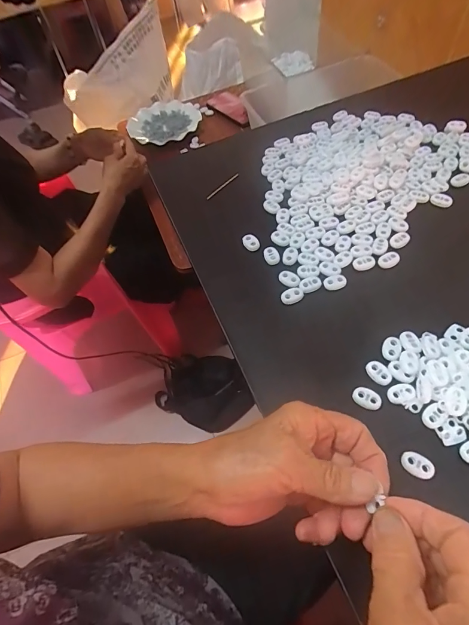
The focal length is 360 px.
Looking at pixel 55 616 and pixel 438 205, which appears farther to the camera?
pixel 438 205

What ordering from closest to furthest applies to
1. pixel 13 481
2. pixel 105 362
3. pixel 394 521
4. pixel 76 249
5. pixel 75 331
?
1. pixel 394 521
2. pixel 13 481
3. pixel 76 249
4. pixel 75 331
5. pixel 105 362

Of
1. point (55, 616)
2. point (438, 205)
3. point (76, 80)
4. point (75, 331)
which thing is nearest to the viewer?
point (55, 616)

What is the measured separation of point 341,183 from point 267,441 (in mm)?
321

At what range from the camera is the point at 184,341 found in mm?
1469

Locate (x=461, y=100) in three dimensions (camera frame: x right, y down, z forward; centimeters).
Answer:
(37.5, -35.0, 58.7)

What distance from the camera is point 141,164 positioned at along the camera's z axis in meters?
0.77

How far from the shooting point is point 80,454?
0.944ft

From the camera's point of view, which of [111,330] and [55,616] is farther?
[111,330]

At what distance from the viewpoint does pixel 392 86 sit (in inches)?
21.27

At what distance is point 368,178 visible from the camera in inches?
16.35

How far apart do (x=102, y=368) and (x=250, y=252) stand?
84.1 cm

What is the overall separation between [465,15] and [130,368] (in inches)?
44.18

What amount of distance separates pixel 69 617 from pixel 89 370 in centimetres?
90.9

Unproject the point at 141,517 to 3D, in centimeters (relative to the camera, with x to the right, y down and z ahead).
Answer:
(-6.7, 14.8, 25.6)

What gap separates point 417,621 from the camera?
0.15m

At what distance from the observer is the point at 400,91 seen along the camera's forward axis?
0.55 metres

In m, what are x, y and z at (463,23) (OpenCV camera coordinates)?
(0.404, -0.509, 0.625)

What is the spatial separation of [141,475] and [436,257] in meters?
0.35

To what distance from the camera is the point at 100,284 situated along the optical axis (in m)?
0.80

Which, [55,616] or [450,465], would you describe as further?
[450,465]

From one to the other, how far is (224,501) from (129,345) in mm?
875

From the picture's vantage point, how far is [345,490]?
0.680ft
